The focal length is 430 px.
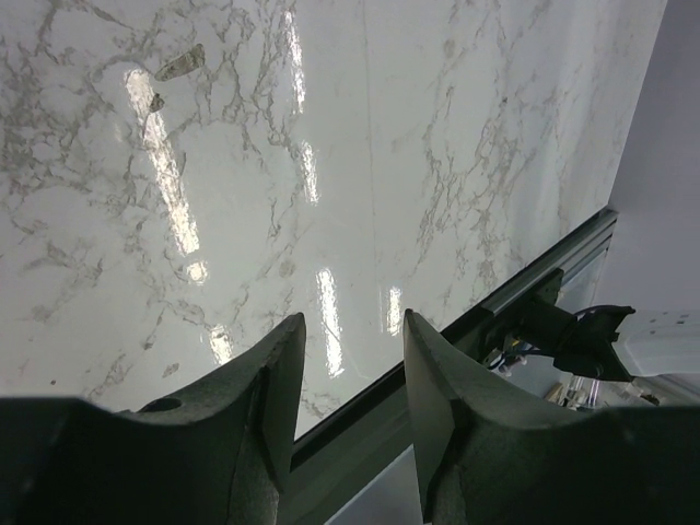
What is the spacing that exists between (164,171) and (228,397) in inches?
6.51

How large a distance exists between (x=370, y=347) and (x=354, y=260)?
99mm

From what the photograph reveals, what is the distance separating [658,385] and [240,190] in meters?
0.88

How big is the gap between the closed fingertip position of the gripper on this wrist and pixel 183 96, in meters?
0.14

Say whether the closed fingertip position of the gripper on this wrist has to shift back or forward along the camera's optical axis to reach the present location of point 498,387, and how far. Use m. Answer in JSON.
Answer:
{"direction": "back", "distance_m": 0.068}

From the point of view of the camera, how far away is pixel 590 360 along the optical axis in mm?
507

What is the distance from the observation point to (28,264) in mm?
183

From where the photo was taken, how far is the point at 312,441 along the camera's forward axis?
389mm

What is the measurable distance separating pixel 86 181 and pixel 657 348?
528 mm

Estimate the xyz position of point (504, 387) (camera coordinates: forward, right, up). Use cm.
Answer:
(8.2, 2.8, -2.4)

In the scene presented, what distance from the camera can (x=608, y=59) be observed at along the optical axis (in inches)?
19.13

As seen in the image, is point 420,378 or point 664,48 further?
point 664,48

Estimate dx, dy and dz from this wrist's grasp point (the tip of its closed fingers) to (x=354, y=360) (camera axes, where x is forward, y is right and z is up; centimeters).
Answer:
(23.0, 0.0, -6.6)

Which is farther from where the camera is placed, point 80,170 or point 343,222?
point 343,222

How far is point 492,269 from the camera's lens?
496 millimetres

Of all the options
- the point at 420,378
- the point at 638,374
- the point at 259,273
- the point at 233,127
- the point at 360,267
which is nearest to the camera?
the point at 420,378

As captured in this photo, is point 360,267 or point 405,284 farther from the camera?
point 405,284

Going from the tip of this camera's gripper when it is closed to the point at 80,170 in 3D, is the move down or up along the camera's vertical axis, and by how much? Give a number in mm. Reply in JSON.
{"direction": "up", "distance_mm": 59}

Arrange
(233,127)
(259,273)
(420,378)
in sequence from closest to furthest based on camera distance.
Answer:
(420,378) → (233,127) → (259,273)

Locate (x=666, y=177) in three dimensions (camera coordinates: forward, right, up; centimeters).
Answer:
(66.8, 48.9, 13.7)

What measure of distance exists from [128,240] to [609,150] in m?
0.63

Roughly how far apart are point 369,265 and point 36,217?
218mm

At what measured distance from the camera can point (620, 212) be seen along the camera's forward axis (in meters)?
0.74

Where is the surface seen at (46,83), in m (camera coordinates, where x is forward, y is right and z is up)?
(0.164, -0.120, 0.070)

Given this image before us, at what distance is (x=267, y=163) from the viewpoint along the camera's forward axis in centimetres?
24.3

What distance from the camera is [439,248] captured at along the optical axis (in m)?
0.40

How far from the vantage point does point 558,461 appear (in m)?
0.04
